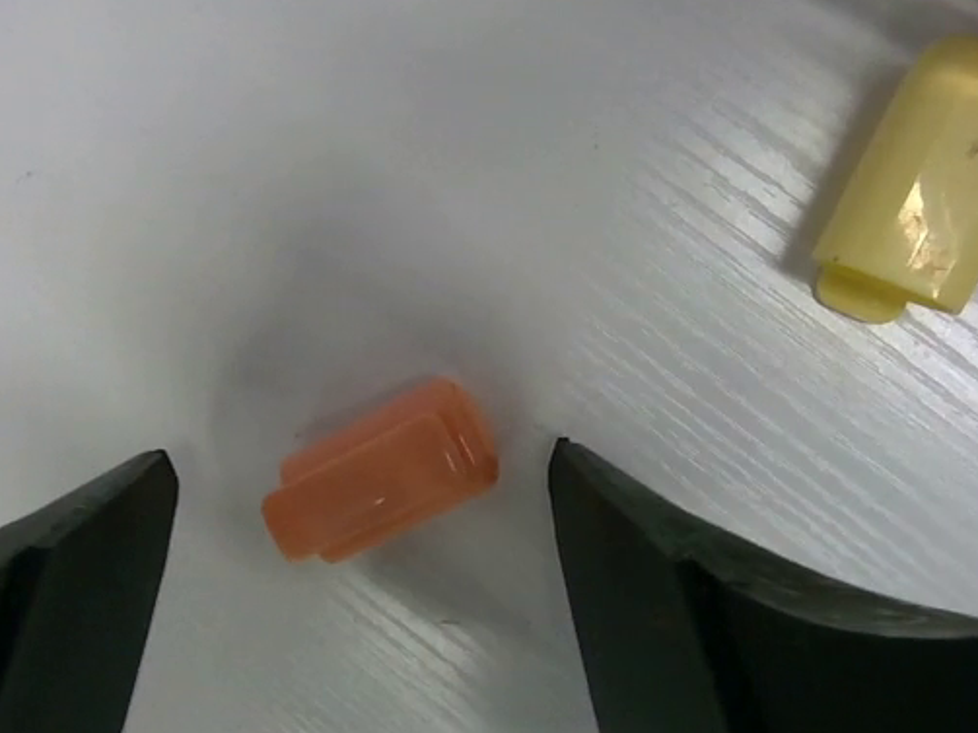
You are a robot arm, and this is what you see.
| the small orange cap at column 384, row 471 measured length | 0.05 m. |
| distance from the yellow cap at column 914, row 205 to the small orange cap at column 384, row 471 | 0.10 m. |
| the yellow cap at column 914, row 205 depth (from camera) | 0.12 m. |
